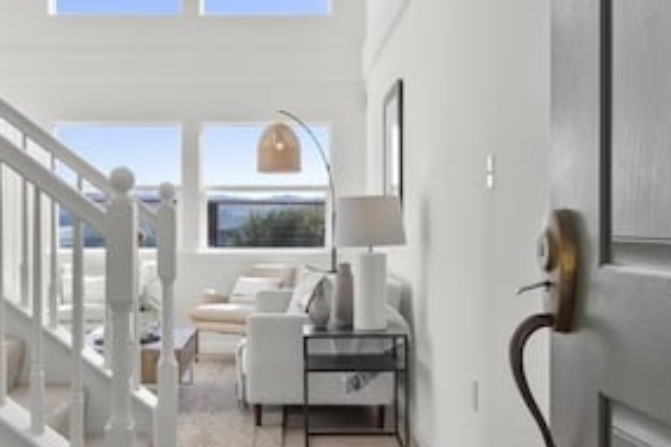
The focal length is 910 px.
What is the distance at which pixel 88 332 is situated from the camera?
17.9ft

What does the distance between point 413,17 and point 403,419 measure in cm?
233

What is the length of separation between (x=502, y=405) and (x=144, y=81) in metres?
6.20

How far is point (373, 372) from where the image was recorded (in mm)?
4982

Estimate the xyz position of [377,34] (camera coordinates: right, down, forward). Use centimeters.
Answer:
(31, -142, 684)

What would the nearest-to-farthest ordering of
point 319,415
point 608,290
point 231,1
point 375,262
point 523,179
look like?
point 608,290 → point 523,179 → point 375,262 → point 319,415 → point 231,1

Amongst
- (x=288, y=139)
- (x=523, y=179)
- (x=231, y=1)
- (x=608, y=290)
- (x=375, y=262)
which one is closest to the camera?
(x=608, y=290)

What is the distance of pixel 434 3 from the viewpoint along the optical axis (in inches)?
176

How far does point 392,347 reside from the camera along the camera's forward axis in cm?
493

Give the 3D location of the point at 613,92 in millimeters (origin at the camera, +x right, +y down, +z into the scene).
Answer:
(311, -146, 1037)

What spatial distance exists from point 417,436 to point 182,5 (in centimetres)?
511

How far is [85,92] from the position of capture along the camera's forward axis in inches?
330

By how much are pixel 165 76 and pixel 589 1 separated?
766cm

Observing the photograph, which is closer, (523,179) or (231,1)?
(523,179)

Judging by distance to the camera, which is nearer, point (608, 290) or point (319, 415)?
point (608, 290)

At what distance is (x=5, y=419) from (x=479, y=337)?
172cm

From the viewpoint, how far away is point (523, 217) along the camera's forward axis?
9.03 ft

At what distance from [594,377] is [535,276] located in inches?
60.2

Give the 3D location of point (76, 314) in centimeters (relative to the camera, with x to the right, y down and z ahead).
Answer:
(-77, 27, 265)

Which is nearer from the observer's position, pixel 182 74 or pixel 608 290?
pixel 608 290

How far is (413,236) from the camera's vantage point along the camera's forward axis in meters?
5.26

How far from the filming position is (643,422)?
962mm

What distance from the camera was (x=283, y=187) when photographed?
336 inches
